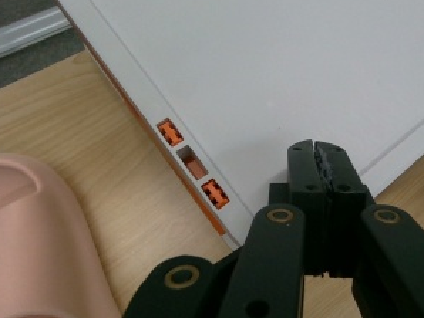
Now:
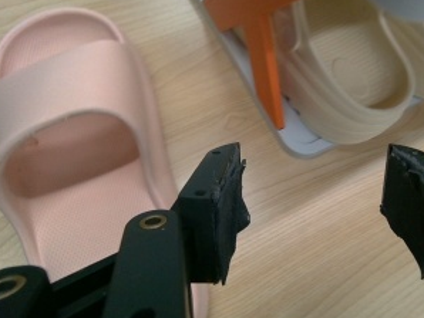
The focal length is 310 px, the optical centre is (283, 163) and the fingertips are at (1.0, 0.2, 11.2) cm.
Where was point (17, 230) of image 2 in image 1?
out of view
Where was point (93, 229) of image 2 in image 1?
out of view
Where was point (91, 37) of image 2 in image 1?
[8, 189]
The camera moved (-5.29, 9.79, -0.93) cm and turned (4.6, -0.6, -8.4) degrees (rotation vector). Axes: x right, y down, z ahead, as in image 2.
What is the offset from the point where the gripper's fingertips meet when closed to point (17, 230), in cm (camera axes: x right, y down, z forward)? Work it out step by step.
In image 1: out of view, so can't triangulate
Depth by eye ≈ 17.5 cm
Right of the camera ≈ -15.2 cm
Down from the camera ≈ 3.9 cm
Offset = (right, down, depth) - fingertips = (-15.2, 3.9, 17.5) - (1.0, 0.2, 11.2) = (-16.2, 3.7, 6.3) cm
Between the fingers? no
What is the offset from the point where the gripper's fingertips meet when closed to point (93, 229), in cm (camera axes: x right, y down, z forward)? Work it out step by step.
In image 1: out of view, so can't triangulate
Depth by eye ≈ 18.8 cm
Right of the camera ≈ -11.7 cm
Down from the camera ≈ 4.0 cm
Offset = (right, down, depth) - fingertips = (-11.7, 4.0, 18.8) - (1.0, 0.2, 11.2) = (-12.7, 3.8, 7.6) cm
Between the fingers? no
